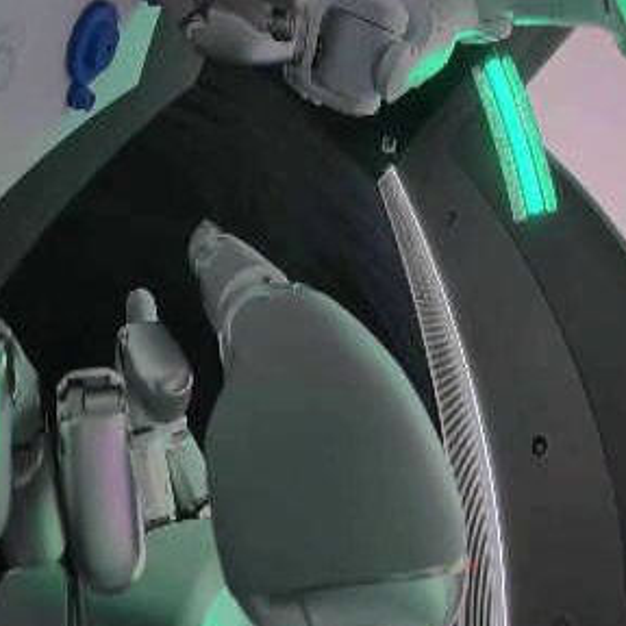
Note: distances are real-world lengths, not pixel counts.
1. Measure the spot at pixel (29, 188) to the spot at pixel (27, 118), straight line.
0.08 metres
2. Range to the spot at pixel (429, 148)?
2.49 metres
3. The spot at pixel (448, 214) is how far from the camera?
2.11 metres
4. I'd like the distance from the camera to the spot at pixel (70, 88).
0.17 metres
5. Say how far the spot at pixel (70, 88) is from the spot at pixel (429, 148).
2.83 metres
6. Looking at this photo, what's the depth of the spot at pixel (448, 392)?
1.54 metres
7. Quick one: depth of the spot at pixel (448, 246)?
2.03 metres
